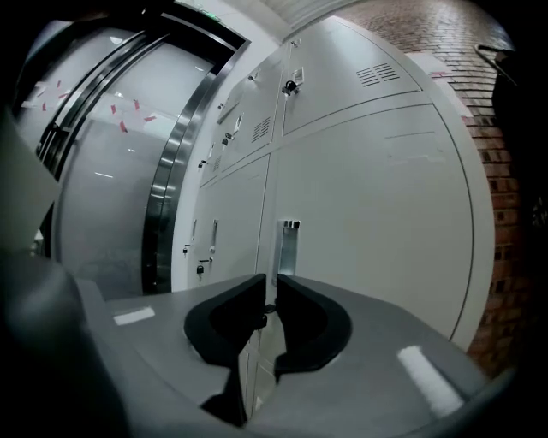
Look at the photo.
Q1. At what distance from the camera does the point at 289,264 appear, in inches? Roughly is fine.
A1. Approximately 8 in.

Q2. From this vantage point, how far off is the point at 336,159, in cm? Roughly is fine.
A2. 17 cm, roughly.

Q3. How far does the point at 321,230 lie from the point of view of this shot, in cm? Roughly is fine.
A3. About 17 cm.

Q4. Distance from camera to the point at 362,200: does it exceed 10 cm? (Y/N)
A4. Y

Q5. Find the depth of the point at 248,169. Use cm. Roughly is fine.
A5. 33 cm, roughly.

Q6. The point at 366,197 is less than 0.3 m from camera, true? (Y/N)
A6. Y

